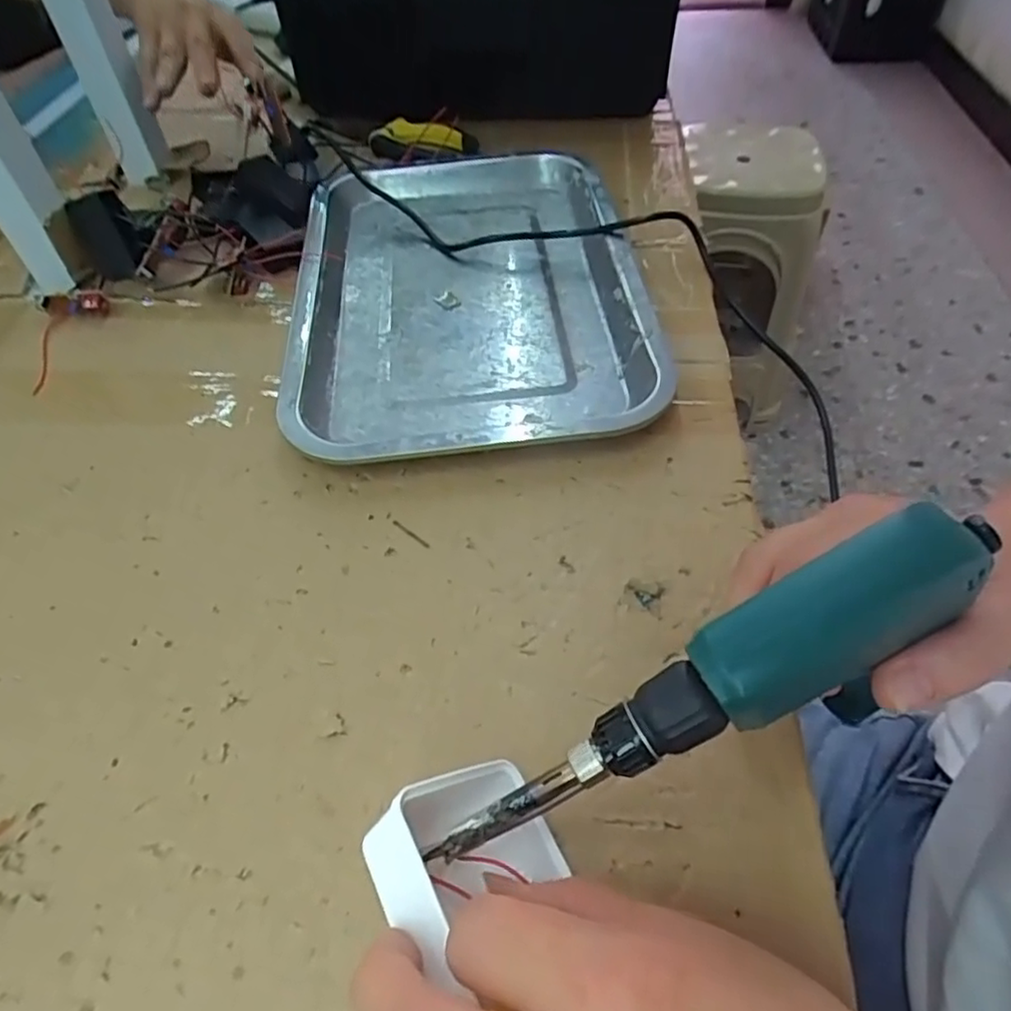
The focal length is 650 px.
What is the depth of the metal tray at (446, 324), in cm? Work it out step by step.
Edges: (280, 382), (677, 382)
True span ~ 25.2 cm
Apparent span = 677 - 280 = 397 px
Distance = focal length * true span / apparent span = 650 * 25.2 / 397 = 41.3 cm
